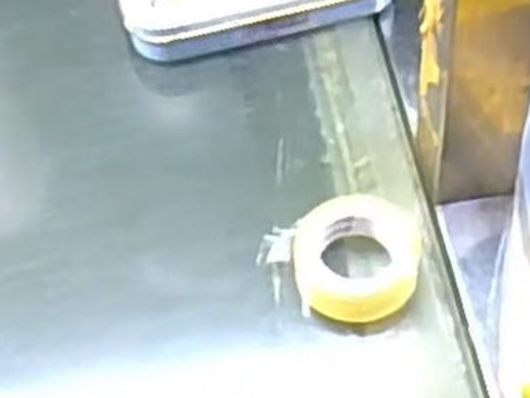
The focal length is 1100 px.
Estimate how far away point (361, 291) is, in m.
0.359
